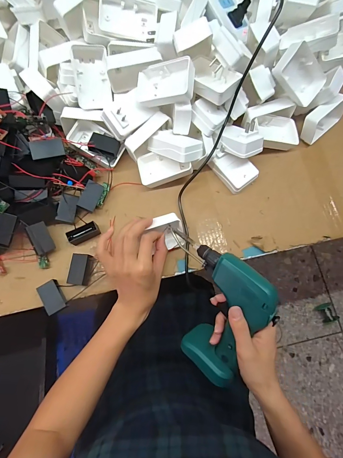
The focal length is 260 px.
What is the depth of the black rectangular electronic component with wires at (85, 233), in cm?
43.0
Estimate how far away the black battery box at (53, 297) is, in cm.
40.5
